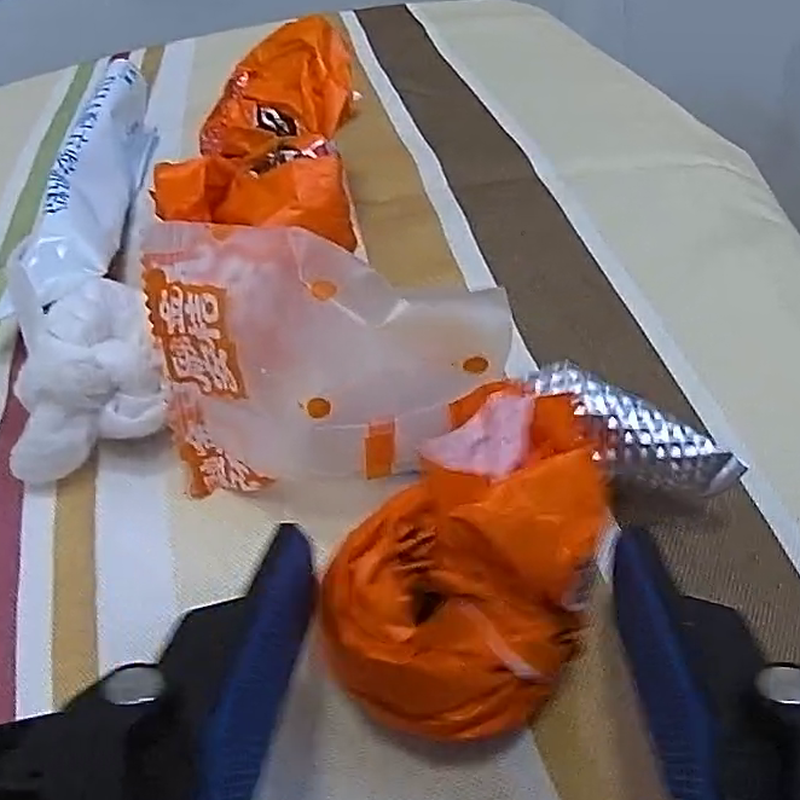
If the robot picked up the orange plastic bag at (452, 601), it would carry it to the silver foil wrapper by moving it to the right in the frame.
Toward the orange plastic bag at (452, 601), the silver foil wrapper must move in the image in this vertical direction: down.
